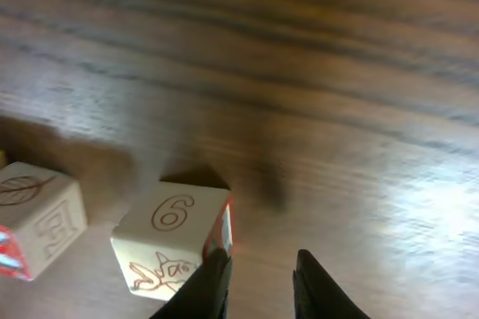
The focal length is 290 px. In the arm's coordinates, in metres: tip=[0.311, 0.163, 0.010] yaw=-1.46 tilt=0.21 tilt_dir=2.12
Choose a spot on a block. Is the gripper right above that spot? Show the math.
Block: at (30, 211)
Spot straight below the gripper: (269, 221)
Gap right in the image ≈ -0.084 m
Gap up in the image ≈ 0.008 m
Image right, in the arm's axes = (cos(yaw), sin(yaw)) = (cos(-1.46), sin(-1.46)) = (0.111, -0.994)
Image up, in the arm's axes = (-sin(yaw), cos(yaw)) = (0.994, 0.111)
Move = gap right · image right + gap up · image up = -0.084 · (0.111, -0.994) + 0.008 · (0.994, 0.111) = (-0.001, 0.084) m
Goal = tip + move = (0.311, 0.163) + (-0.001, 0.084) = (0.310, 0.247) m
Distance to move = √((-0.001)² + 0.084²) = 0.084 m
Lined up (within 0.02 m)? 0.084 ≥ 0.02, so no
